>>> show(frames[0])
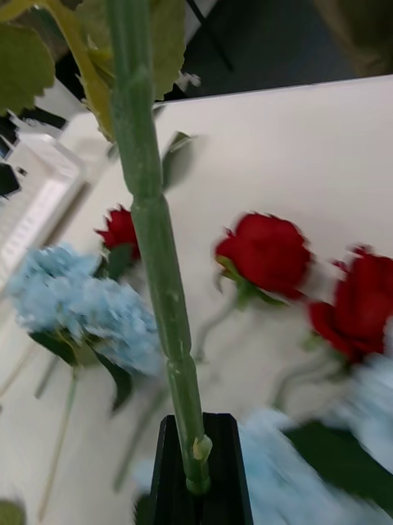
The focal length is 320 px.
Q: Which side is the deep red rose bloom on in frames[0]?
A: right
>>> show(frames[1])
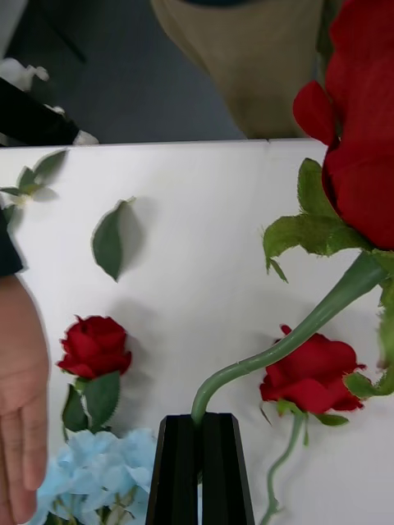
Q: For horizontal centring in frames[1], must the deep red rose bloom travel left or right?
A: right
